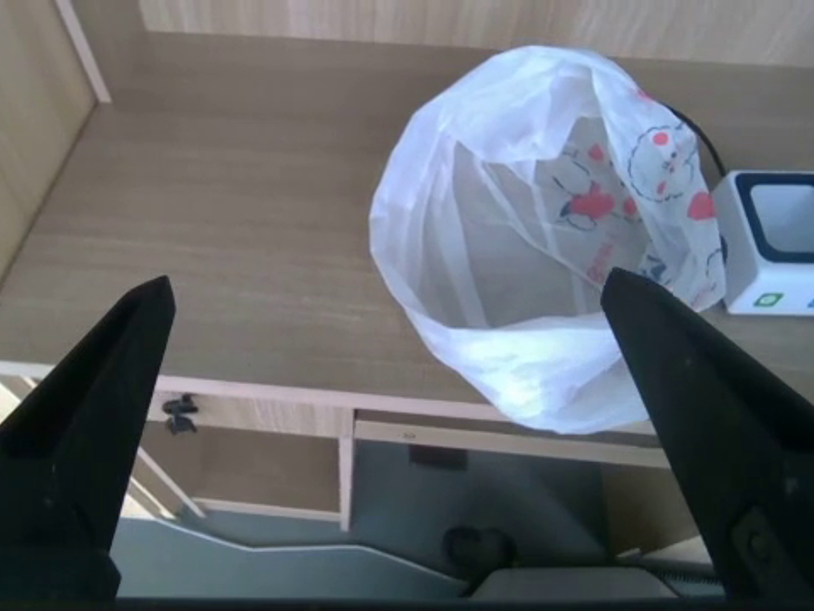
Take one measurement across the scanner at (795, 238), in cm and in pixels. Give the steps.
Actual size ≈ 12.3 cm
Edges: (795, 172), (795, 314)
Size in pixels = 314 − 172 = 142 px
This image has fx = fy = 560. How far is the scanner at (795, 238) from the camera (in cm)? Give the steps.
Depth = focal length × actual size ÷ size in pixels = 560 × 12.3 ÷ 142 = 48.5 cm
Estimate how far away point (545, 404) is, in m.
0.395
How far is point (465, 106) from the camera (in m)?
0.498
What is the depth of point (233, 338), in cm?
45.4
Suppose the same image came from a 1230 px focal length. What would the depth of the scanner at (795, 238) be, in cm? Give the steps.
Depth = focal length × actual size ÷ size in pixels = 1230 × 12.3 ÷ 142 = 106.5 cm
